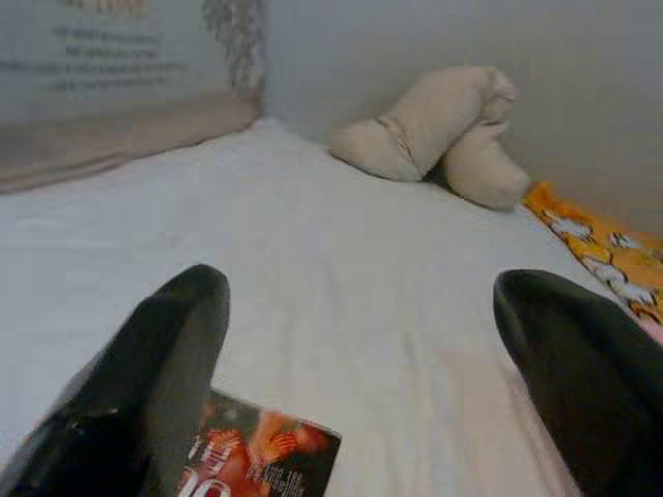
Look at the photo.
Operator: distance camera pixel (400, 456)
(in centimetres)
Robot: Roughly 29.7 cm.
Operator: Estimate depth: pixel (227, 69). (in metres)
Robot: Roughly 0.978 m.
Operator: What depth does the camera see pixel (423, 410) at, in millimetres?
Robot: Roughly 345 mm.
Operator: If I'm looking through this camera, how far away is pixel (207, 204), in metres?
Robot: Roughly 0.582 m.
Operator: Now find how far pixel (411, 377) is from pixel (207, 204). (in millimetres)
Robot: Roughly 361 mm.
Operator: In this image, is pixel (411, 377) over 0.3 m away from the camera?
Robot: Yes.
